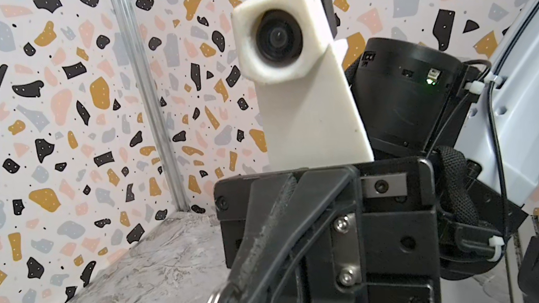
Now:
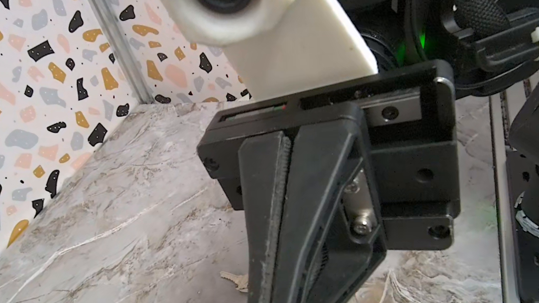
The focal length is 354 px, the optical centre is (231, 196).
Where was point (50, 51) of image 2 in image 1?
[111, 159]
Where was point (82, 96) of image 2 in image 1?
[129, 199]
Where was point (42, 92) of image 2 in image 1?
[97, 192]
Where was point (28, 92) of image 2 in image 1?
[86, 190]
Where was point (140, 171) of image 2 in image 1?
[170, 272]
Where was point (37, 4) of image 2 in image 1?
[109, 124]
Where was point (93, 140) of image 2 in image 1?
[130, 238]
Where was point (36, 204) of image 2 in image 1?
[69, 290]
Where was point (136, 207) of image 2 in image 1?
out of view
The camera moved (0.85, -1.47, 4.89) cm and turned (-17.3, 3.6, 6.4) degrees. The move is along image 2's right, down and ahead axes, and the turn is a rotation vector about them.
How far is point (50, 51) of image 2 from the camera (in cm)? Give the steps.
Match in image 1: (111, 159)
Lens distortion: small, but non-square pixels can throw off triangulation
Depth ~ 69.8 cm
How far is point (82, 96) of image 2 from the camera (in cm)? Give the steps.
Match in image 1: (129, 199)
Lens distortion: small, but non-square pixels can throw off triangulation
Depth ~ 77.0 cm
